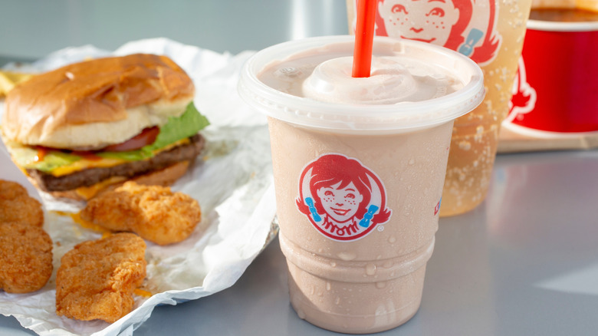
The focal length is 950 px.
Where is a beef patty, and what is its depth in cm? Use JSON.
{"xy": [119, 169], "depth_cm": 47.2}
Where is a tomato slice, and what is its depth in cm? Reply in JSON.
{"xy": [136, 140], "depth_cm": 47.4}
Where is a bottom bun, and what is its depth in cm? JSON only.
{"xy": [116, 182], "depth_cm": 47.5}
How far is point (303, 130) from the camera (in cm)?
32.8
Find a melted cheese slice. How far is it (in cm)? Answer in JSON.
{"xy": [104, 161], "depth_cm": 46.8}
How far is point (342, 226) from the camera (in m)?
0.34
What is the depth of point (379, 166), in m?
0.33
